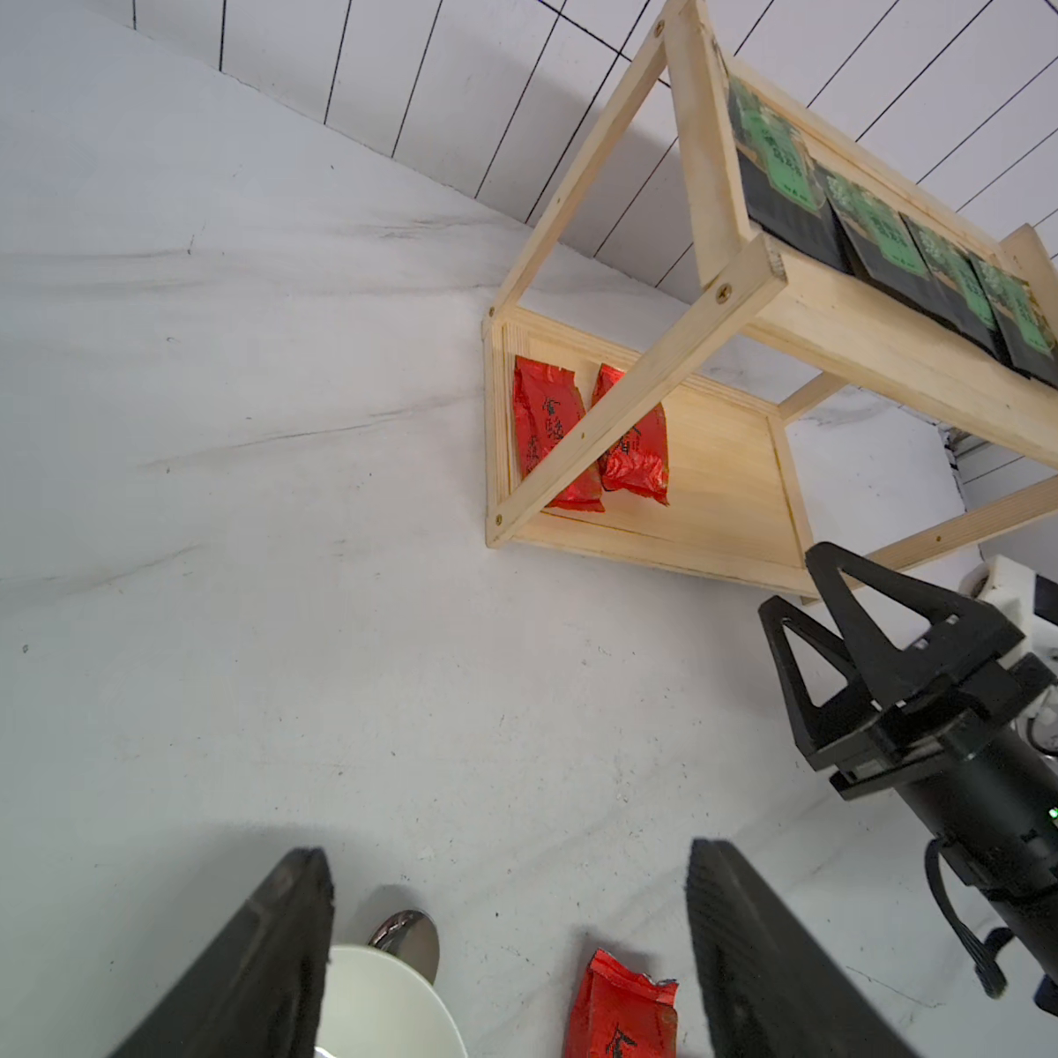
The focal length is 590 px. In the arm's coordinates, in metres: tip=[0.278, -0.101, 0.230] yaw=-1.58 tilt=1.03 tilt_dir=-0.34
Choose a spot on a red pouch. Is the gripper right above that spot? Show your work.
Red pouch: pixel (544, 398)
Where the gripper would land: (263, 861)
Gap right in the image ≈ 0.126 m
Gap up in the image ≈ 0.250 m
Image right, in the arm's axes = (cos(yaw), sin(yaw)) = (cos(-1.58), sin(-1.58)) = (-0.009, -1.000)
Image up, in the arm's axes = (-sin(yaw), cos(yaw)) = (1.000, -0.009)
Move = gap right * image right + gap up * image up = 0.126 * (-0.009, -1.000) + 0.250 * (1.000, -0.009) = (0.249, -0.128) m
Target = tip + move = (0.278, -0.101) + (0.249, -0.128) = (0.527, -0.229) m
Distance to move = sqrt(0.249^2 + (-0.128)^2) = 0.280 m
Lined up (within 0.02 m)? 0.280 >= 0.02, so no
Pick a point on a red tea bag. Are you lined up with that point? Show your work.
Red tea bag: pixel (626, 1008)
Where the gripper would land: (263, 861)
Gap right in the image ≈ 0.179 m
Gap up in the image ≈ -0.060 m
Image right, in the arm's axes = (cos(yaw), sin(yaw)) = (cos(-1.58), sin(-1.58)) = (-0.009, -1.000)
Image up, in the arm's axes = (-sin(yaw), cos(yaw)) = (1.000, -0.009)
Move = gap right * image right + gap up * image up = 0.179 * (-0.009, -1.000) + (-0.060) * (1.000, -0.009) = (-0.062, -0.178) m
Target = tip + move = (0.278, -0.101) + (-0.062, -0.178) = (0.216, -0.279) m
Distance to move = sqrt((-0.062)^2 + (-0.178)^2) = 0.188 m
Lined up (within 0.02 m)? 0.188 >= 0.02, so no
